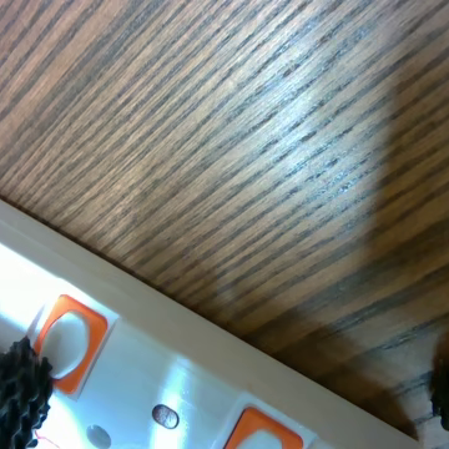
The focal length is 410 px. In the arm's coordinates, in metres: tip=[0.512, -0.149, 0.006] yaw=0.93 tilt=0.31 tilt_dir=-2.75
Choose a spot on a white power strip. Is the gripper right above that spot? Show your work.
White power strip: pixel (166, 386)
Where the gripper would land: (252, 370)
Error right in the picture: about -0.019 m
Error up in the picture: about -0.003 m
Picture right, in the arm's axes = (cos(yaw), sin(yaw)) = (cos(0.93), sin(0.93)) = (0.598, 0.802)
Picture up, in the arm's axes = (-sin(yaw), cos(yaw)) = (-0.802, 0.598)
Move = error right * picture right + error up * picture up = -0.019 * (0.598, 0.802) + (-0.003) * (-0.802, 0.598) = (-0.009, -0.017) m
New position = tip + move = (0.512, -0.149) + (-0.009, -0.017) = (0.503, -0.166) m
Length of the move = sqrt((-0.009)^2 + (-0.017)^2) = 0.019 m
Lined up (within 0.02 m)? 0.019 < 0.02, so yes
